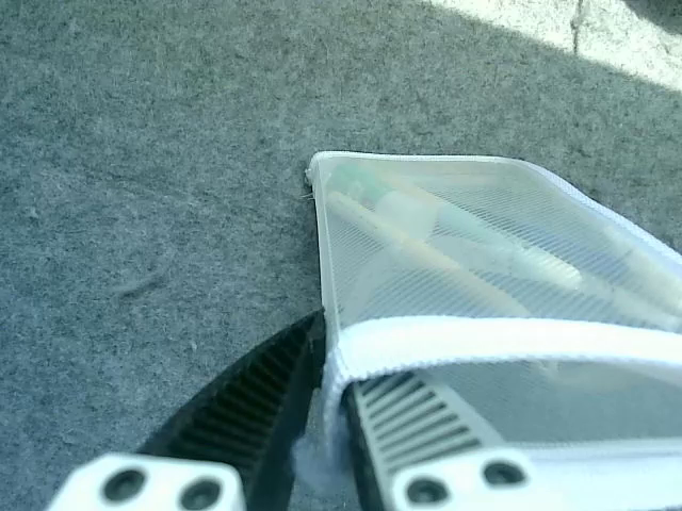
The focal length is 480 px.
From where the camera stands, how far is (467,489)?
6.8 cm

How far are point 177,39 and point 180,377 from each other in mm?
200

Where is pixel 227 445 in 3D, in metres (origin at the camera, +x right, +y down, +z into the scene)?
(-0.020, 0.034, 0.087)

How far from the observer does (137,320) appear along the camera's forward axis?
28.3 cm

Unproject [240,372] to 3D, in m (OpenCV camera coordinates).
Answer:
(-0.023, 0.027, 0.110)

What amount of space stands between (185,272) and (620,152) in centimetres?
27.6

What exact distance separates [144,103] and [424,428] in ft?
0.87

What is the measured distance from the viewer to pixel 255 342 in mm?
286

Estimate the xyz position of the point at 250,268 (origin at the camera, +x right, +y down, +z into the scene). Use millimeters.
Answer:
(-53, 8, 287)

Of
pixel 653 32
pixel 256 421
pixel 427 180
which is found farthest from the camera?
pixel 653 32

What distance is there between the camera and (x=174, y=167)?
0.29 m

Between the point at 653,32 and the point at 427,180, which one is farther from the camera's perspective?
the point at 653,32

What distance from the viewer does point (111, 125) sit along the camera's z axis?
11.20 inches

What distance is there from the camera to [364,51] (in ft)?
0.96

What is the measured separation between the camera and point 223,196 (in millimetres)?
287

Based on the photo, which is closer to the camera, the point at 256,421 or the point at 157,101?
the point at 256,421

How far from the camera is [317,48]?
291 millimetres

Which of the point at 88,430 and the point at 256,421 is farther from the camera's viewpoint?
the point at 88,430

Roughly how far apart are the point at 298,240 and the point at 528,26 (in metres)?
0.19

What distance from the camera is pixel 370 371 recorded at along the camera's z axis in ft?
0.34

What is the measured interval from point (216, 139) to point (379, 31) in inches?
4.68

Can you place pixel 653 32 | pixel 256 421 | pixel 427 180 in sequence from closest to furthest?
1. pixel 256 421
2. pixel 427 180
3. pixel 653 32

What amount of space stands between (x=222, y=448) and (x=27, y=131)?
0.28 m
